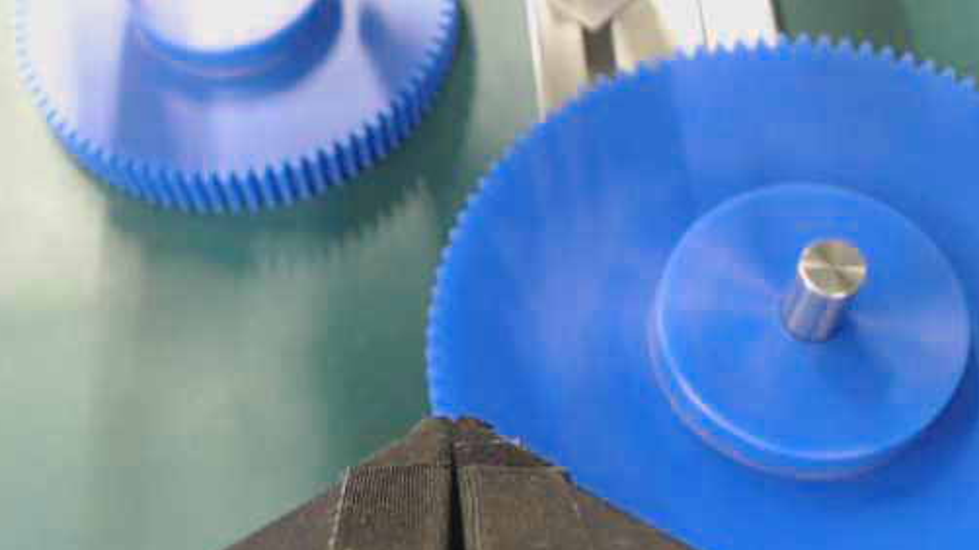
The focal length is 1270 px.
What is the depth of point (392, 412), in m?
0.31
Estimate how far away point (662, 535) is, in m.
0.11
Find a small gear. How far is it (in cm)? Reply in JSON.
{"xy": [233, 80], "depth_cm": 32.5}
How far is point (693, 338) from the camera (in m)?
0.24
